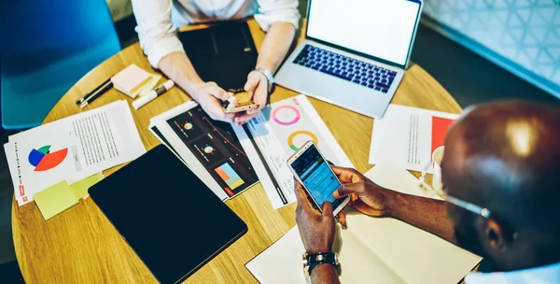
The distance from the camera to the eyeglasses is 0.90 m.
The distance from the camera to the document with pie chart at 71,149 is 1.23 m.
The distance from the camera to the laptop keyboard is 1.36 m.
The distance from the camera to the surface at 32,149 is 1.23 m.
